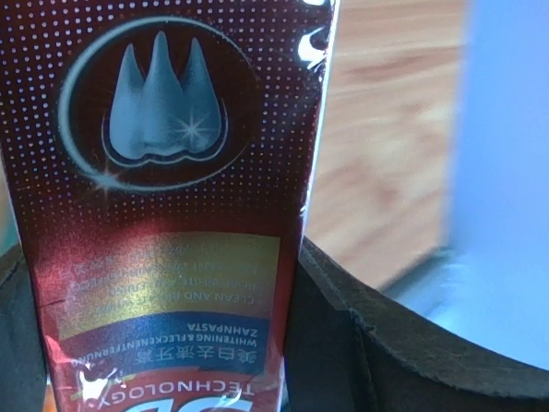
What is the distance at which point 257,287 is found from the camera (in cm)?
11.6

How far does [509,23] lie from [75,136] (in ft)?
2.398

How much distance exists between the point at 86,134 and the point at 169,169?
0.57 inches

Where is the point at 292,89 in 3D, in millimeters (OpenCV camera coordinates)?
(3, -18, 92)

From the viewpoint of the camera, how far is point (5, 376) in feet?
0.277

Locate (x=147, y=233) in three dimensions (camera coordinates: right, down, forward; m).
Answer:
(-0.022, 0.005, 0.102)

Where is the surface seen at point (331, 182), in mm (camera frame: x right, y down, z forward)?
(51, -23, 577)

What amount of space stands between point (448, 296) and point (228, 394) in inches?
32.50

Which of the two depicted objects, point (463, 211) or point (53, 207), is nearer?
point (53, 207)

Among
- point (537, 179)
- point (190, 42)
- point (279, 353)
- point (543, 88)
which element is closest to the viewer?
point (190, 42)

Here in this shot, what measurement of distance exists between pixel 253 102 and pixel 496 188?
776 mm

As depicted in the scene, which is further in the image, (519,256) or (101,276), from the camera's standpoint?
(519,256)

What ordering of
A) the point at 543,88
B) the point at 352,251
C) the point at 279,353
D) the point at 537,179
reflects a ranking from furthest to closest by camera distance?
the point at 537,179 → the point at 543,88 → the point at 352,251 → the point at 279,353

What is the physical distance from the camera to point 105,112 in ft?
0.284

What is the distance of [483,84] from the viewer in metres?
0.766

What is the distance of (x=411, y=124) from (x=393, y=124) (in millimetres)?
41

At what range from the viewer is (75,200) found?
0.311 feet

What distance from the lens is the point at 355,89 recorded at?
569 mm

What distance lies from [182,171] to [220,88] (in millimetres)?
16

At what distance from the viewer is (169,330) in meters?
0.117

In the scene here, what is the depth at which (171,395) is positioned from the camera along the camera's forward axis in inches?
5.11

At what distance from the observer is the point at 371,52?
57.4cm

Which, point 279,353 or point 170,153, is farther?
point 279,353
